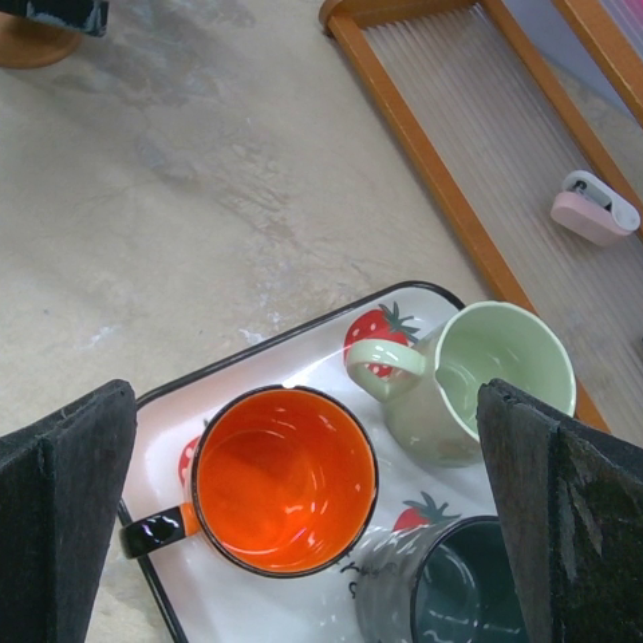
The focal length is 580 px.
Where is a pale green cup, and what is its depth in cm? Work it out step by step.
Pixel: (492, 342)
Opposite edges: (385, 412), (566, 353)
Apparent size = √((566 − 385)² + (412 − 353)²) = 190 px
Actual size ≈ 11.3 cm
Depth = focal length × actual size ÷ apparent size = 580 × 11.3 ÷ 190 = 34.5 cm
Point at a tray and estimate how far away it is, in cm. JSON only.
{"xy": [224, 603], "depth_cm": 32.0}
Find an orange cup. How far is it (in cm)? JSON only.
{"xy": [279, 505], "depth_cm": 34.0}
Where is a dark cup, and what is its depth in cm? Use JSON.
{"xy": [437, 596], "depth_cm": 34.9}
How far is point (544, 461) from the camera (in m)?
0.107
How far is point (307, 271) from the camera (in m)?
0.409
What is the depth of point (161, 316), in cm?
36.9
